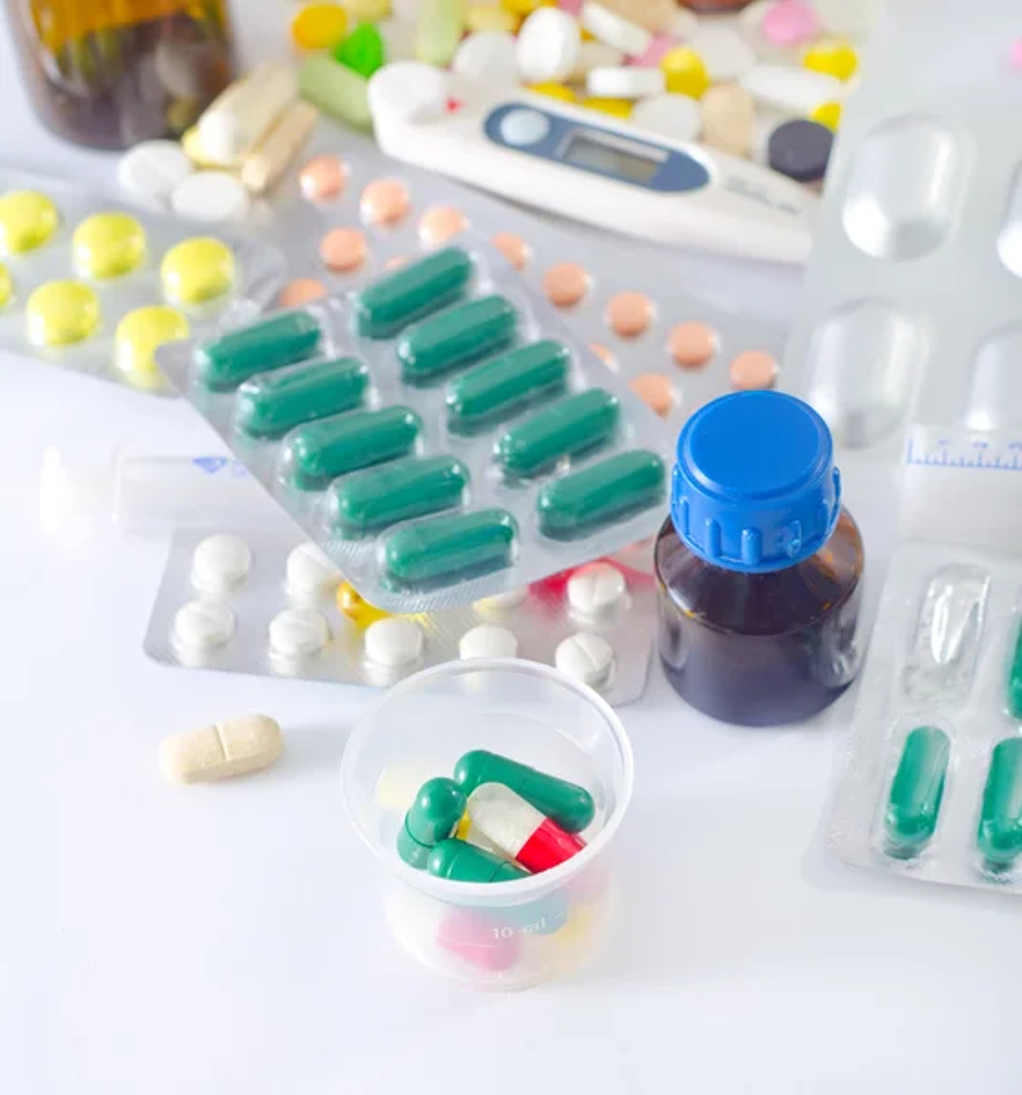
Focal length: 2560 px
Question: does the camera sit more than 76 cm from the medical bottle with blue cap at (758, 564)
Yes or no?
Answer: No

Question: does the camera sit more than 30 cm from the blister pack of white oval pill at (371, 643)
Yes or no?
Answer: Yes

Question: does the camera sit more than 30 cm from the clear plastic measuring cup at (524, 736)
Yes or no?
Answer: Yes

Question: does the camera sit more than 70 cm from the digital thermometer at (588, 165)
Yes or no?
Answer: No

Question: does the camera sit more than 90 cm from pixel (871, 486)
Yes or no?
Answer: No

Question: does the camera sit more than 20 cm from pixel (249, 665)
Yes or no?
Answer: Yes

